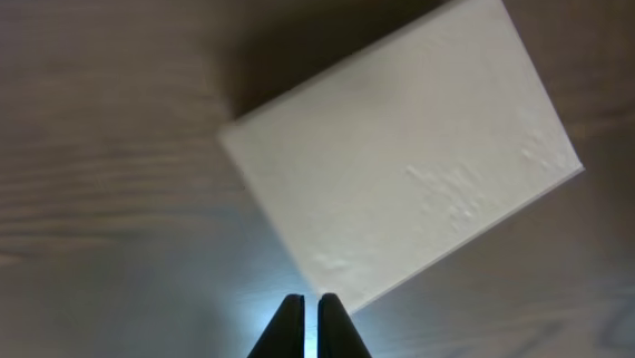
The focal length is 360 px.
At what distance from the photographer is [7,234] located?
29.3cm

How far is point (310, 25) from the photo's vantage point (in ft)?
1.043

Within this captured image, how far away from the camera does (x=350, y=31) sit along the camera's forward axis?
1.060ft

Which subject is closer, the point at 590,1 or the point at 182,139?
the point at 182,139

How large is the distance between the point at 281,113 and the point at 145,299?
21.6cm

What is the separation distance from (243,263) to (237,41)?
194 millimetres

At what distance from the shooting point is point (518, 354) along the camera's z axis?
36.7 cm

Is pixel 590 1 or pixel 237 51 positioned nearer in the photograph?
pixel 237 51

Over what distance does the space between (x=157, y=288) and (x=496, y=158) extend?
0.290 metres

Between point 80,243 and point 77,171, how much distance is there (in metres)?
0.062

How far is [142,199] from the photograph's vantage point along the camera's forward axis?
307 millimetres

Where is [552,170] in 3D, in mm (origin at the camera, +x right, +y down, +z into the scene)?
(157, -6, 245)

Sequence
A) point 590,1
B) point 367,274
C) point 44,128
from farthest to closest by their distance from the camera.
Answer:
point 590,1 > point 44,128 > point 367,274

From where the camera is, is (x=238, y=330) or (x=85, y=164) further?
(x=238, y=330)

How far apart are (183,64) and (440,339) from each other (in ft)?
1.149

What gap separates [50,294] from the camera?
30.0 cm

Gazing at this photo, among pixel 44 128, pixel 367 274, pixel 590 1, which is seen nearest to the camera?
pixel 367 274

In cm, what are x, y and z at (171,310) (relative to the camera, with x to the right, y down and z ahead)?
(-13.1, 11.7, 31.5)

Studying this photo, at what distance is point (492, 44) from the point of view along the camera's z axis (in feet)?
0.771

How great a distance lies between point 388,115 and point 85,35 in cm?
25.7

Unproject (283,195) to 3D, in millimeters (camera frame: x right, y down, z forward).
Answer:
(-21, 10, 220)

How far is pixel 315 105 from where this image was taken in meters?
0.223

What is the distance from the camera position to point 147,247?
1.015ft
